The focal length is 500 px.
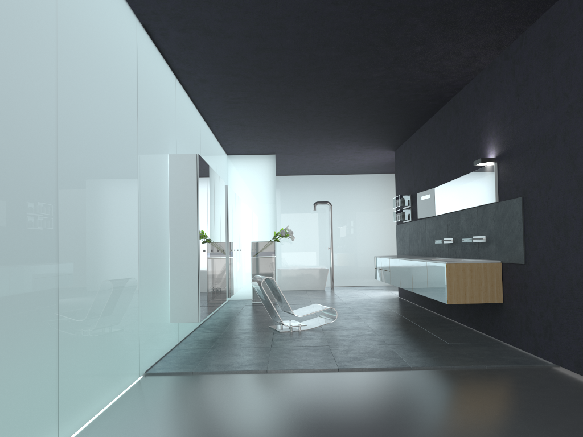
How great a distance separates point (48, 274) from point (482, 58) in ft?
19.6

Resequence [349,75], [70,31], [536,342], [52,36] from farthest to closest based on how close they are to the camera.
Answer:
1. [349,75]
2. [536,342]
3. [70,31]
4. [52,36]

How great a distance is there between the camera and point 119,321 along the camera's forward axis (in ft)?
15.2

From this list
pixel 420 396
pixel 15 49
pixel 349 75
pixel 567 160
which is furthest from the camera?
pixel 349 75

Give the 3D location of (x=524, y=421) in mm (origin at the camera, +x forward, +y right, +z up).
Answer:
(3739, 1723, -1422)

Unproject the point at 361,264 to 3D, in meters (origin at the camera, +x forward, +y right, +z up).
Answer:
(16.92, 2.34, -1.19)

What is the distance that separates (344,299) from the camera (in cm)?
1266

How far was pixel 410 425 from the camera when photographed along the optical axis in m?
3.69

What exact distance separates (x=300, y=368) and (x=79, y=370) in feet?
7.97

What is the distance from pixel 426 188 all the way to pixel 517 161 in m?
4.10

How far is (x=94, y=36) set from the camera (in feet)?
13.7

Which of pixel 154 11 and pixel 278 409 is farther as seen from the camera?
pixel 154 11

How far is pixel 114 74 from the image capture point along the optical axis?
4.61 m

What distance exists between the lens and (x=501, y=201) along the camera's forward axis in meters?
6.66

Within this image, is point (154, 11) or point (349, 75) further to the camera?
point (349, 75)

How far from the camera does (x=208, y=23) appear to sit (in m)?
5.54

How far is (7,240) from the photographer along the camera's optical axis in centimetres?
281

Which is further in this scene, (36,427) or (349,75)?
(349,75)

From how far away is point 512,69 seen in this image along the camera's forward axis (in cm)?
625

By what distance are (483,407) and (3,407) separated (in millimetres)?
3431

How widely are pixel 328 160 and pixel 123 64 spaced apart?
9.85 metres

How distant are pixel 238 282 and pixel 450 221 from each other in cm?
504

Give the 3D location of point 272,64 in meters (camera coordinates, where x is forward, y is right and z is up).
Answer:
(6.82, -0.25, 2.23)
